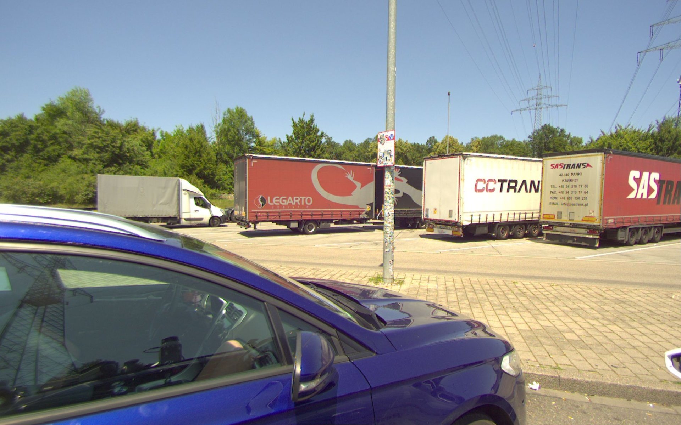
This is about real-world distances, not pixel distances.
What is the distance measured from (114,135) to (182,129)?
8.28 meters

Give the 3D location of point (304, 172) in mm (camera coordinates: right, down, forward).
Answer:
(-2102, -2212, 18766)

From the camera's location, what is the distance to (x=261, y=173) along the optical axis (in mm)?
17623

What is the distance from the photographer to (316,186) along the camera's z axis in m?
19.2

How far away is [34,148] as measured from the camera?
38.1 m

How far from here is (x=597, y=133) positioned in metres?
38.4

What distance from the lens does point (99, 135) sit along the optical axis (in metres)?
36.7

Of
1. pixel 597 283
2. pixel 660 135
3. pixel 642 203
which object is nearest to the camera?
pixel 597 283

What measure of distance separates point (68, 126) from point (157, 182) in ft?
94.6

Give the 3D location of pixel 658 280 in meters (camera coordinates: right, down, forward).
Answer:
(7.03, 1.41, 7.80)

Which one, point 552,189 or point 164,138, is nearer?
point 552,189

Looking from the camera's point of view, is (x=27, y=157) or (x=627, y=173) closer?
(x=627, y=173)

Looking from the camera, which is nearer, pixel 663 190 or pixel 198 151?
pixel 663 190

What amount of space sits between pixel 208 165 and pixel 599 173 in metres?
34.2

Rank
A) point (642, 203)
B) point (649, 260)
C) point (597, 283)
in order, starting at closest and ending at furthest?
1. point (597, 283)
2. point (649, 260)
3. point (642, 203)

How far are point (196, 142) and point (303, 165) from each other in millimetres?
22803

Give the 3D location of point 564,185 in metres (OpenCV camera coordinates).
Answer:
(9.76, -1.26, 15.39)

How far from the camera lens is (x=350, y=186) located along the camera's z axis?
20381 mm

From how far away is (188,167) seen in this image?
3711cm

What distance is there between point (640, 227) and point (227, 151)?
3820cm

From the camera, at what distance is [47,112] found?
42.8m

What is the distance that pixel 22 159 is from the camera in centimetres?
3651

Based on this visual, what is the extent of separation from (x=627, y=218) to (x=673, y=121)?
106ft
